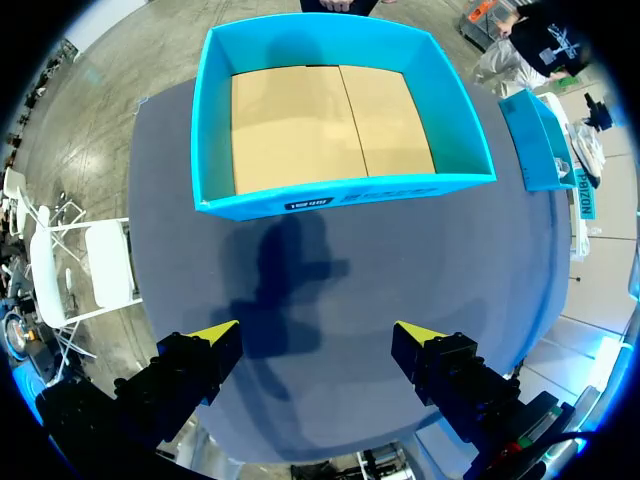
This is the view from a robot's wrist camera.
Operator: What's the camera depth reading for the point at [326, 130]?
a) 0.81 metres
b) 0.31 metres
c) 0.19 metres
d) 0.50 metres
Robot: b) 0.31 metres
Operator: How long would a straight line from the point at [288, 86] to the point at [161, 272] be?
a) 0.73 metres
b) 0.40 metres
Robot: b) 0.40 metres
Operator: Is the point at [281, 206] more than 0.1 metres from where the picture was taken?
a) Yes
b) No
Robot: a) Yes
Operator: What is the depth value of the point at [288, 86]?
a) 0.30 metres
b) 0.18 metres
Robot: a) 0.30 metres
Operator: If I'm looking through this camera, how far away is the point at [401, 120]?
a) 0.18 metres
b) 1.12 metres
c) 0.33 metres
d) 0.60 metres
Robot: c) 0.33 metres
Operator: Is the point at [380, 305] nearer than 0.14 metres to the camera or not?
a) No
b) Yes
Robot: a) No
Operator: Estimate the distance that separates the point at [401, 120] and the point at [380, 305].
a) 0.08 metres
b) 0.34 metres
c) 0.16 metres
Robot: b) 0.34 metres
